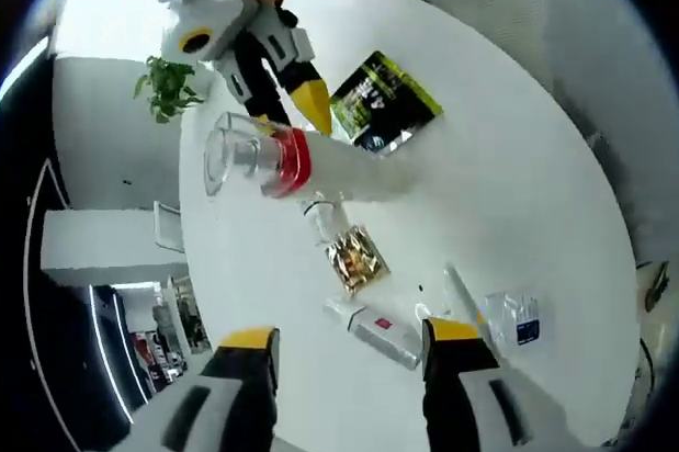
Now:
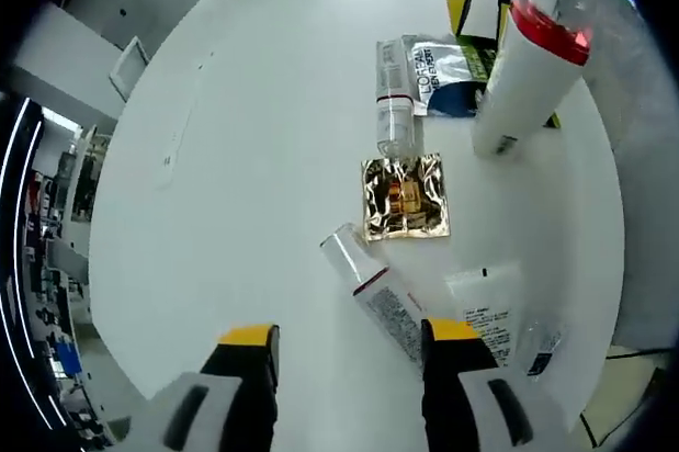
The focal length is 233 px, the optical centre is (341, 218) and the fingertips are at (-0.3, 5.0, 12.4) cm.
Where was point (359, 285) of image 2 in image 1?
[348, 325]
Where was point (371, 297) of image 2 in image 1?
[355, 331]
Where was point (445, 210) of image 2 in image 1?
[378, 256]
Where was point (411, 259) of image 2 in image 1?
[376, 296]
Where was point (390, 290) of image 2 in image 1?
[360, 324]
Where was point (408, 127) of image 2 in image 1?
[332, 217]
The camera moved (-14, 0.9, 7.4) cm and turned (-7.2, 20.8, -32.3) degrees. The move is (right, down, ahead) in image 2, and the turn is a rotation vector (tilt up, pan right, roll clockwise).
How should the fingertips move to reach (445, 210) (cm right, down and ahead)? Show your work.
In image 1: (378, 256)
Lens distortion: small
Corrected for the turn = (378, 256) rotated by (7.2, -20.8, 32.3) degrees = (279, 218)
Shift in x = 279 - 445 = -166 px
Pixels from centre = 279 - 341 = -62 px
Depth = (focal length · move right - pixels from centre · move ahead) / shift = (233 · (-14) - (-62) · 7.4) / (-166) = (-3262 - (-458.8)) / (-166) = -2803.2 / (-166) = 16.9 cm
Right of the camera ≈ 8.1 cm
Down from the camera ≈ -0.6 cm
From the fingertips = (right, down, depth) - fingertips = (8.1, -0.6, 16.9) - (-0.3, 5.0, 12.4) = (8.4, -5.6, 4.5) cm
Between the fingers? no
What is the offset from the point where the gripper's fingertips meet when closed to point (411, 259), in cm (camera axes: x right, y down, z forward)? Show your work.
In image 1: (376, 296)
Lens distortion: small
Corrected for the turn = (376, 296) rotated by (7.2, -20.8, 32.3) degrees = (255, 251)
Shift in x = 255 - 411 = -156 px
Pixels from centre = 255 - 341 = -86 px
Depth = (focal length · move right - pixels from centre · move ahead) / shift = (233 · (-14) - (-86) · 7.4) / (-156) = (-3262 - (-636.4)) / (-156) = -2625.6 / (-156) = 16.8 cm
Right of the camera ≈ 5.3 cm
Down from the camera ≈ 3.1 cm
From the fingertips = (right, down, depth) - fingertips = (5.3, 3.1, 16.8) - (-0.3, 5.0, 12.4) = (5.6, -1.9, 4.4) cm
Between the fingers? no
